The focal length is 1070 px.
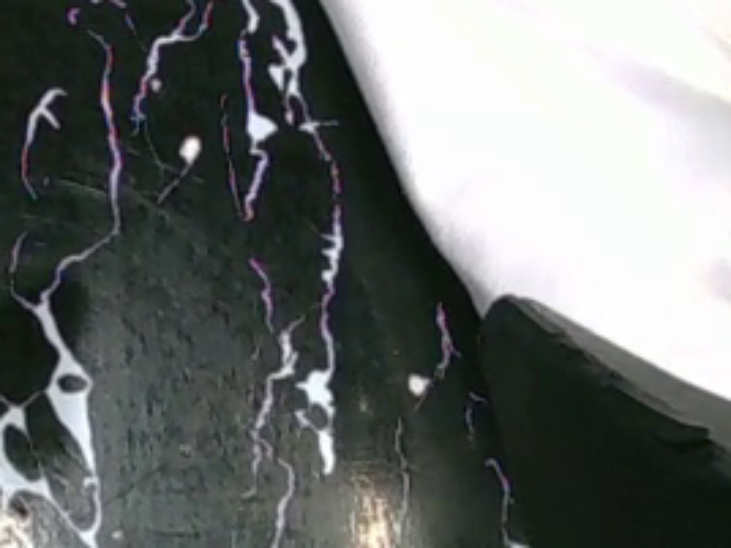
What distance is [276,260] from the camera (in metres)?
0.28

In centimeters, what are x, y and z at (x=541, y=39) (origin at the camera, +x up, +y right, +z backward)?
(6.4, 4.7, -29.4)

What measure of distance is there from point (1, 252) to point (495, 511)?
0.509 feet

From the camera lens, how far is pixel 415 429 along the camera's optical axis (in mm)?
298

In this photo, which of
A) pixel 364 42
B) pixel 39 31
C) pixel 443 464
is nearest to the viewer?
pixel 39 31

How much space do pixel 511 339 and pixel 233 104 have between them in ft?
0.50

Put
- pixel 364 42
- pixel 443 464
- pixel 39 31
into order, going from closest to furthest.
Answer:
pixel 39 31 → pixel 364 42 → pixel 443 464

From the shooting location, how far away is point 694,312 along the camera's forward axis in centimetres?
30.5

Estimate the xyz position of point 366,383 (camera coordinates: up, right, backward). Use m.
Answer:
(-0.029, -0.001, -0.291)

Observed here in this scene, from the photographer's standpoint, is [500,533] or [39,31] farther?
[500,533]

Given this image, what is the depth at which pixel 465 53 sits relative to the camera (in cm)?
28.3

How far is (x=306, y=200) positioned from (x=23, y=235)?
7.7 cm

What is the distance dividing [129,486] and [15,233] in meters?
0.07

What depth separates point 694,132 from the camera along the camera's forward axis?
1.024ft

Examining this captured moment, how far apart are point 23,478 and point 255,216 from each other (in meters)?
0.09

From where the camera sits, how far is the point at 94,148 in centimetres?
25.4

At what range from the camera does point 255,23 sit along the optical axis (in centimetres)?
27.8

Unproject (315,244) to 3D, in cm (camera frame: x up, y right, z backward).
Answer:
(0.8, -1.4, -28.4)

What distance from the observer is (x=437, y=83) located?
279mm

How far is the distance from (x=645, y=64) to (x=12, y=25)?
173 mm

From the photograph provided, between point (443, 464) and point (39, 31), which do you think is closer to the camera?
point (39, 31)

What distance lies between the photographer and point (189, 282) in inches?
10.45
